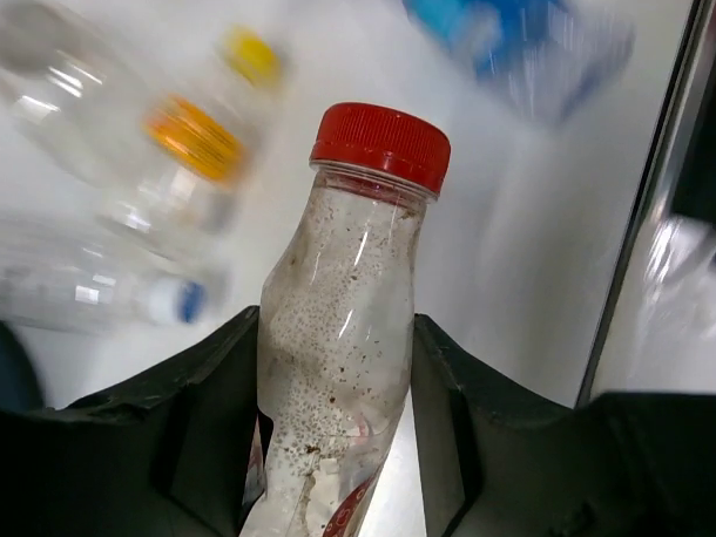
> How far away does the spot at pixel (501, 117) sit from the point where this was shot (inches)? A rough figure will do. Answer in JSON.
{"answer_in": 11}
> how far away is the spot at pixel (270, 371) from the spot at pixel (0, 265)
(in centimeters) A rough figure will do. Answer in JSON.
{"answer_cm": 33}
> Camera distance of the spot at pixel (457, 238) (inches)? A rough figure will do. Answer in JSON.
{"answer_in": 11}
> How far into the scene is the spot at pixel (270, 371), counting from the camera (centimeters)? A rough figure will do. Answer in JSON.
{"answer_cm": 12}
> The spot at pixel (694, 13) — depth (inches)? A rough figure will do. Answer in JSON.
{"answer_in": 11}
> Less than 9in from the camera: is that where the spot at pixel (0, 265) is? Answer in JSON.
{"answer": false}
